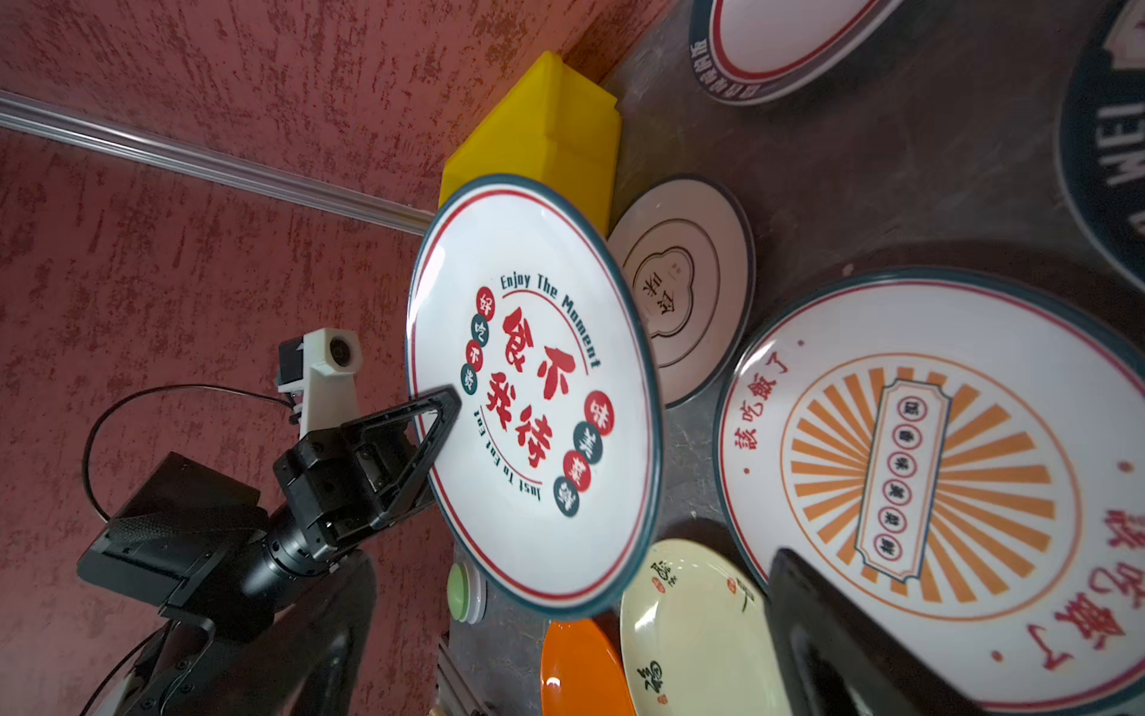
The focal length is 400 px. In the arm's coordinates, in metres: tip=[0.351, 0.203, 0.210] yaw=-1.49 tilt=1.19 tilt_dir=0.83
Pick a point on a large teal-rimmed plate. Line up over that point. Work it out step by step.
Large teal-rimmed plate: at (522, 324)
Where the gripper would land: (907, 522)
Error right in the image ≈ -0.086 m
Error up in the image ≈ 0.089 m
Image right, in the arm's axes = (cos(yaw), sin(yaw)) = (cos(-1.49), sin(-1.49)) = (0.081, -0.997)
Image up, in the arm's axes = (-sin(yaw), cos(yaw)) = (0.997, 0.081)
Move = error right * image right + error up * image up = -0.086 * (0.081, -0.997) + 0.089 * (0.997, 0.081) = (0.082, 0.093) m
Target = tip + move = (0.351, 0.203) + (0.082, 0.093) = (0.433, 0.296) m
Distance to move = sqrt(0.082^2 + 0.093^2) = 0.124 m
Lined up to begin with (within 0.02 m)? 0.124 >= 0.02, so no
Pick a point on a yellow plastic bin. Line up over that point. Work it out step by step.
Yellow plastic bin: at (546, 135)
Where the gripper would land: (907, 522)
Error right in the image ≈ -0.172 m
Error up in the image ≈ 0.293 m
Image right, in the arm's axes = (cos(yaw), sin(yaw)) = (cos(-1.49), sin(-1.49)) = (0.081, -0.997)
Image up, in the arm's axes = (-sin(yaw), cos(yaw)) = (0.997, 0.081)
Move = error right * image right + error up * image up = -0.172 * (0.081, -0.997) + 0.293 * (0.997, 0.081) = (0.278, 0.195) m
Target = tip + move = (0.351, 0.203) + (0.278, 0.195) = (0.629, 0.398) m
Distance to move = sqrt(0.278^2 + 0.195^2) = 0.340 m
Lined up to begin with (within 0.02 m)? 0.340 >= 0.02, so no
